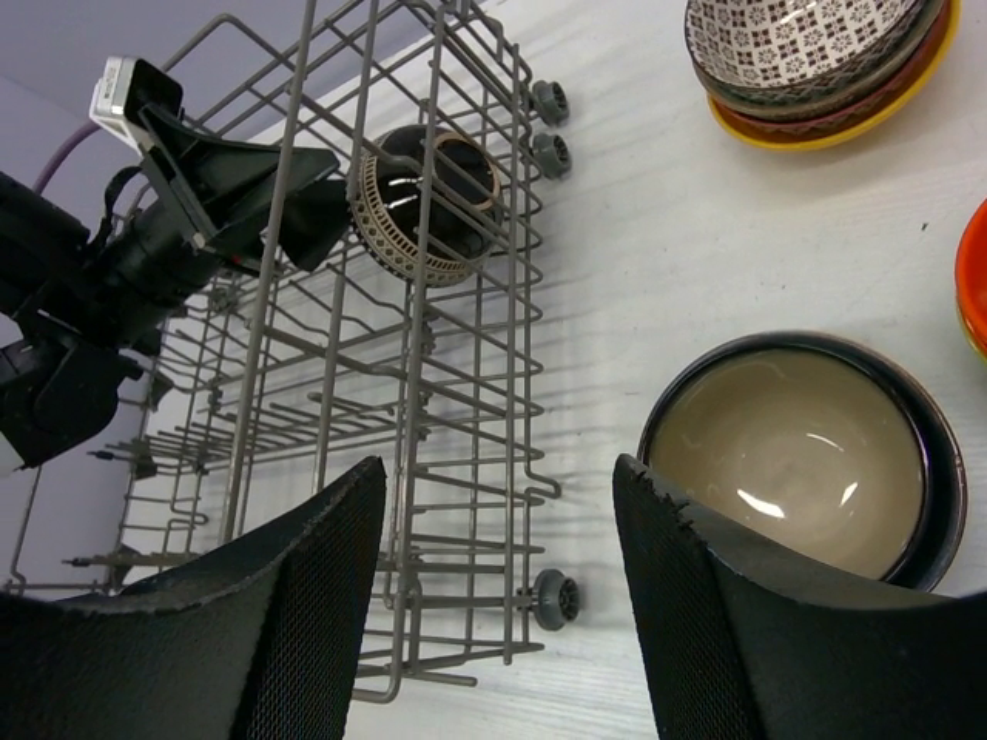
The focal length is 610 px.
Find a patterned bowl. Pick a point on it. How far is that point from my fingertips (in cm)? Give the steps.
Where the fingertips would meet: pixel (500, 452), depth ≈ 14.9 cm
Patterned bowl: pixel (779, 53), depth ≈ 31.4 cm
Ahead = object depth − fingertip depth = 31.4 − 14.9 = 16.5 cm
Right of the fingertips ≈ 14.4 cm
Down from the fingertips ≈ -18.9 cm
Distance = √(ahead² + right² + down²) = √(16.5² + 14.4² + (-18.9)²) = 28.9 cm
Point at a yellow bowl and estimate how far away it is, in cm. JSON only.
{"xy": [745, 134], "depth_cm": 34.3}
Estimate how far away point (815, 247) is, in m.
0.35
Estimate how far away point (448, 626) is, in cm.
43.7
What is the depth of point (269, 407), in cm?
62.1
